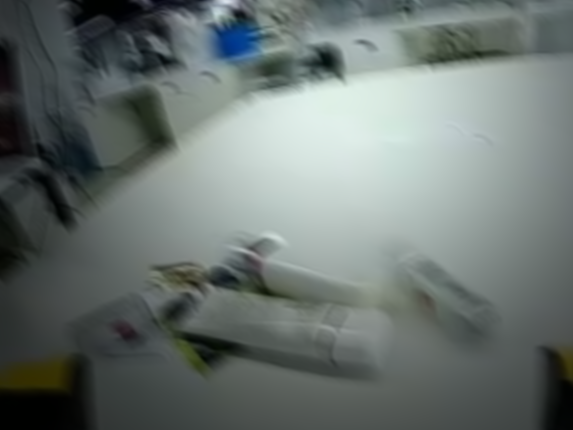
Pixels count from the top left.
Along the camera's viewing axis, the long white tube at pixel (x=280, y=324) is 301 millimeters out.
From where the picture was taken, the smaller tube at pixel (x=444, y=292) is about 277 millimeters away.
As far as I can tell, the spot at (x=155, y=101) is 3827 millimeters from the camera.
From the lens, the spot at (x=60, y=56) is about 3966 millimeters away.
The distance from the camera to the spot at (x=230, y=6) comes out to 5457 millimeters.
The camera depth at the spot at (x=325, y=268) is 397 millimeters.
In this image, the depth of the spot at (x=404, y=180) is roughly 509 millimeters.
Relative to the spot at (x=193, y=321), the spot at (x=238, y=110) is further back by 837 millimeters.
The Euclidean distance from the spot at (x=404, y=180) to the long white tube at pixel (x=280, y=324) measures 291 millimeters.
